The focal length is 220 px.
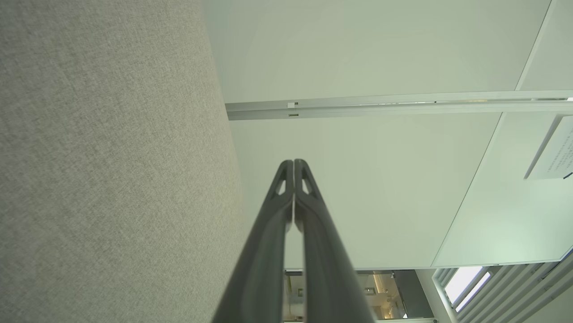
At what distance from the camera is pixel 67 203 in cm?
13.1

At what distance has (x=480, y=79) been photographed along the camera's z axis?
62.6 cm

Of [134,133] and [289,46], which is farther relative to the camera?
[289,46]

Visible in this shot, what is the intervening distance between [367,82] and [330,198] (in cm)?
49.0

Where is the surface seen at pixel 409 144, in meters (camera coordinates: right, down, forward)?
(0.439, -0.031, 0.770)

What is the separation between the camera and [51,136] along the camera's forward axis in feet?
0.402

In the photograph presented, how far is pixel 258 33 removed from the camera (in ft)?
2.048

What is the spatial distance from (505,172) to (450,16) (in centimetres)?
63.6

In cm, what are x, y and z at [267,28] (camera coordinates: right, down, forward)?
(-5.7, -35.6, 61.7)

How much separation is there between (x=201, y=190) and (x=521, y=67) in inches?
36.35

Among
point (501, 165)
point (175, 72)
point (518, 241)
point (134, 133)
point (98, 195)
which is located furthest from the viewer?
point (518, 241)

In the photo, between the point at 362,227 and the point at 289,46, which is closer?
the point at 289,46

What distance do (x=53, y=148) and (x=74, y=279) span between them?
3.42 inches

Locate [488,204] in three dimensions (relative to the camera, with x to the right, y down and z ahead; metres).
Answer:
(0.841, 0.216, 0.873)

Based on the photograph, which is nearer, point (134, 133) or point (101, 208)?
point (101, 208)

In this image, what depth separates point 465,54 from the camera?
23.43 inches

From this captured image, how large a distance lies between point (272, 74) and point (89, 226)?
24.56 inches

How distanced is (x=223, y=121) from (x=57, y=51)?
10.82 inches

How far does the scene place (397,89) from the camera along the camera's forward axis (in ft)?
2.189

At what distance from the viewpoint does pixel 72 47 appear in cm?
13.3

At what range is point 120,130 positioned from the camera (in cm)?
17.1

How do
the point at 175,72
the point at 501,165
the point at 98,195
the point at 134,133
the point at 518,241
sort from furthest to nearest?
the point at 518,241 > the point at 501,165 > the point at 175,72 > the point at 134,133 > the point at 98,195

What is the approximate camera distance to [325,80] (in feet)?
2.230
